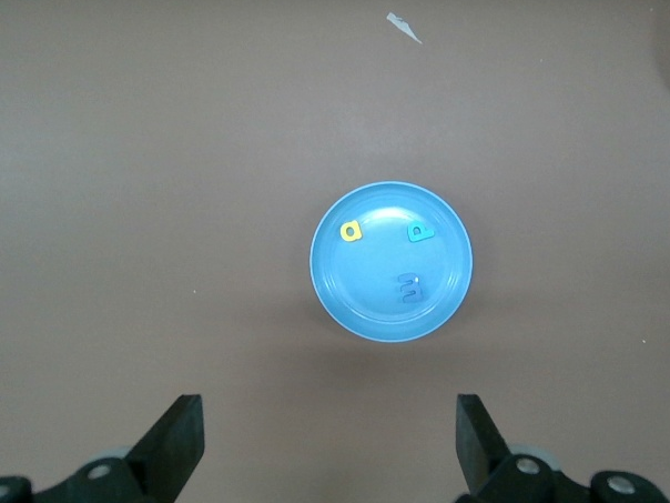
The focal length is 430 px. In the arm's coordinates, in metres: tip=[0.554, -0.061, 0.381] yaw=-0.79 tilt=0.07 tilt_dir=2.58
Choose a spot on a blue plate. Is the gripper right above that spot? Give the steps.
Blue plate: at (372, 304)
Where the gripper would land: (371, 259)
Offset right in the picture ≈ 0.000 m
Offset up in the picture ≈ -0.058 m
Picture right, in the arm's axes = (cos(yaw), sin(yaw)) = (cos(-0.79), sin(-0.79)) = (0.704, -0.710)
Picture up, in the arm's axes = (-sin(yaw), cos(yaw)) = (0.710, 0.704)
Move = offset right × picture right + offset up × picture up = 0.000 × (0.704, -0.710) + (-0.058) × (0.710, 0.704) = (-0.041, -0.041) m
New position = tip + move = (0.554, -0.061) + (-0.041, -0.041) = (0.513, -0.102) m
Distance to move = √((-0.041)² + (-0.041)²) = 0.058 m
Lined up (within 0.02 m)? 0.058 ≥ 0.02, so no
